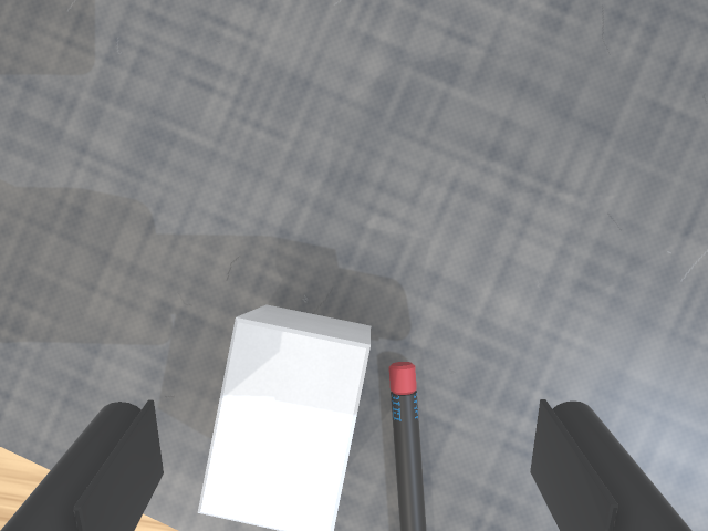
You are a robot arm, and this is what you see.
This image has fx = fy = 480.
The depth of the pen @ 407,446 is 0.157 m.
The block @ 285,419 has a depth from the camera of 0.127 m.
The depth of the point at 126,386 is 0.169 m.
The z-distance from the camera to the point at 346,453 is 0.127 m.
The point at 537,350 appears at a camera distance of 0.164 m.
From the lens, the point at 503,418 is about 0.165 m away.
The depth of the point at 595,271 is 0.163 m.
